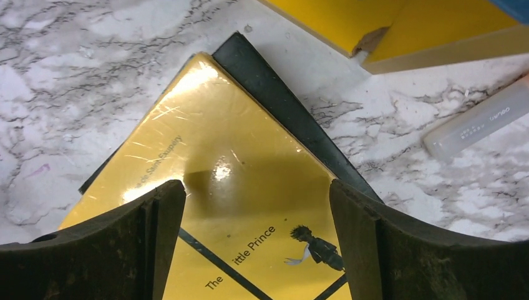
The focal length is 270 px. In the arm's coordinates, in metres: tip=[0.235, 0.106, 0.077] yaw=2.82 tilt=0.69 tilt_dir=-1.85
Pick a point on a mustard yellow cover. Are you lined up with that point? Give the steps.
Mustard yellow cover: pixel (208, 140)
Where the gripper would land if it went straight down: (257, 180)
Offset right in the picture ~ -0.028 m
Offset up in the picture ~ 0.023 m
Picture right, in the arm's axes = (cos(yaw), sin(yaw)) = (cos(2.82), sin(2.82)) = (-0.949, 0.316)
Picture up, in the arm's axes = (-sin(yaw), cos(yaw)) = (-0.316, -0.949)
Move = offset right * picture right + offset up * picture up = -0.028 * (-0.949, 0.316) + 0.023 * (-0.316, -0.949) = (0.019, -0.031) m
Goal = tip + move = (0.235, 0.106) + (0.019, -0.031) = (0.254, 0.075) m
Length of the move = sqrt(0.019**2 + (-0.031)**2) = 0.036 m
Lined up (within 0.02 m)? 0.036 >= 0.02, so no
